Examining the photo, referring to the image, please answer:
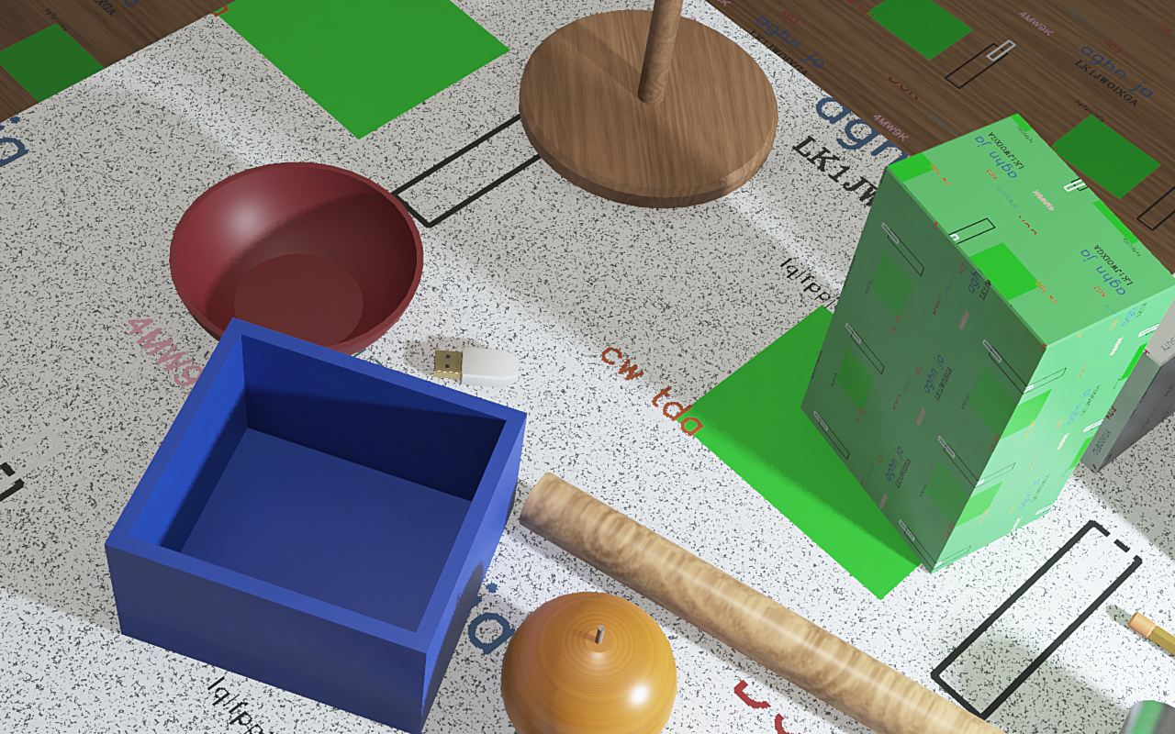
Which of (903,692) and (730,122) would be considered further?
(730,122)

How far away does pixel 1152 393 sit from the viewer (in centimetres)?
77.5

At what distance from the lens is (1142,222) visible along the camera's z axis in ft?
6.78

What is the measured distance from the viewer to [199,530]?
29.28 inches

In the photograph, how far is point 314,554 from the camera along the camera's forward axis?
2.438ft

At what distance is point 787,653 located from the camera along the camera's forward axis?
719 mm

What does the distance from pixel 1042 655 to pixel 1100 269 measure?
0.577 ft

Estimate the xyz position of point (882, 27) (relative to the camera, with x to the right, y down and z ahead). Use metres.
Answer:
(0.355, -0.408, 2.213)

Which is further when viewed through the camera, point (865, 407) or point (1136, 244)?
point (865, 407)

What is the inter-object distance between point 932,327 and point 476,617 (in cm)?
21.4

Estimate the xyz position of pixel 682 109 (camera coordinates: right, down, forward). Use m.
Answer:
(0.047, -0.126, 0.901)

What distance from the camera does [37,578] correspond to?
72.6 centimetres

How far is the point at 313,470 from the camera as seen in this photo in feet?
2.52

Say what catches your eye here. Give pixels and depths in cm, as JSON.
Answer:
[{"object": "box", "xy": [980, 338], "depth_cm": 67.8}, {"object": "USB stick", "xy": [477, 366], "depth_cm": 80.2}]

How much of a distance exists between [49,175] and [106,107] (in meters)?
0.05

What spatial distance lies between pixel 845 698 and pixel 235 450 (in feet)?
0.89

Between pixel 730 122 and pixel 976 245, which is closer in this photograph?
pixel 976 245

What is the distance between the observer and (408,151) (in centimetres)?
88.4
